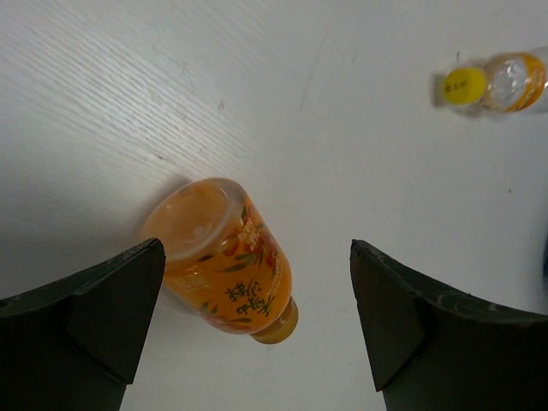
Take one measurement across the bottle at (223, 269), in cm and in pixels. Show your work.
Actual span ≈ 5.7 cm
Edge pixels: (179, 297), (273, 238)
Span in the image = √((273 − 179)² + (297 − 238)²) = 111 px
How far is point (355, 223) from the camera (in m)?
0.30
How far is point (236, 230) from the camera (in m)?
0.15
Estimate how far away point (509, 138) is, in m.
0.41
